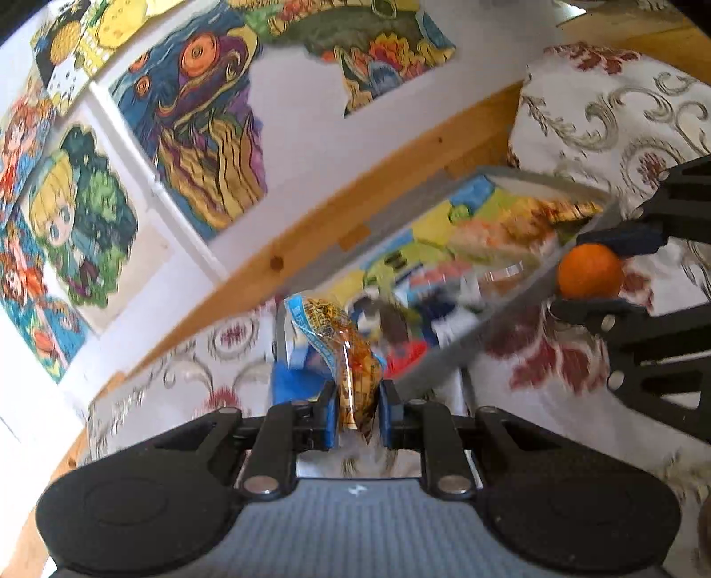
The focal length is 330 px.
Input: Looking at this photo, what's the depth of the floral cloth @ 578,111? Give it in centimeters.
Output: 25.8 cm
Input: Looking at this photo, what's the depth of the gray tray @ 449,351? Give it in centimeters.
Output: 22.7 cm
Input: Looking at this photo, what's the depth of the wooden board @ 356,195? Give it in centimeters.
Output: 41.9 cm
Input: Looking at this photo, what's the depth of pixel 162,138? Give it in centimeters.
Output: 40.5 cm
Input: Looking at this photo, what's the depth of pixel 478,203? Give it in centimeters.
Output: 39.9 cm
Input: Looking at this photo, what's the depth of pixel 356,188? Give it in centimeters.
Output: 41.5 cm
